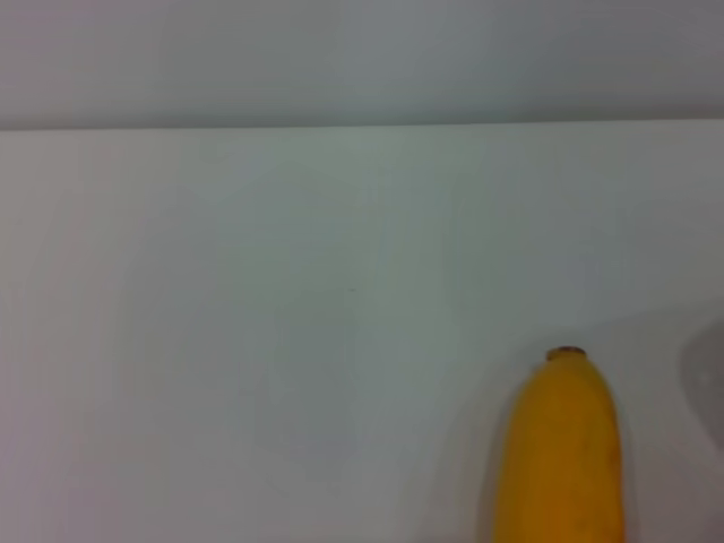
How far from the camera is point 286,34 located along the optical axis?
37.4cm

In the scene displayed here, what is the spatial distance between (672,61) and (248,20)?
0.253 m

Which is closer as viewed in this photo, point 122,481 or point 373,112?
point 122,481

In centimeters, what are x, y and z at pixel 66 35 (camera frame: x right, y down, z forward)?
(-15.0, -12.5, 36.2)

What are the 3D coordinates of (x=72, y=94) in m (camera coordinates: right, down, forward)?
(-0.160, -0.102, 0.395)

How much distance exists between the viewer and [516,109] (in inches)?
17.15

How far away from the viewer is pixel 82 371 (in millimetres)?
300

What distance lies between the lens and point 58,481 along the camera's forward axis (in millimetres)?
268

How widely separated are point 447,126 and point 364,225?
0.327 feet

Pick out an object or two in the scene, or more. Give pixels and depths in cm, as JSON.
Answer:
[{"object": "banana", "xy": [563, 454], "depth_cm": 24.9}, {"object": "bare table", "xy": [226, 339], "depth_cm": 31.2}]

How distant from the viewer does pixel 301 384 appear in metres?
0.299

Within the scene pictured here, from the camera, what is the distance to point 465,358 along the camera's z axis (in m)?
0.310

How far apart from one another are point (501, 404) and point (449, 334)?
41 mm

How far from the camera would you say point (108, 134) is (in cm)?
40.1

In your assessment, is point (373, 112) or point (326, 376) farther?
point (373, 112)

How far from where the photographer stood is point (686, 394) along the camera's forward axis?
0.987 ft

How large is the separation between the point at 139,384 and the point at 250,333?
0.052 meters
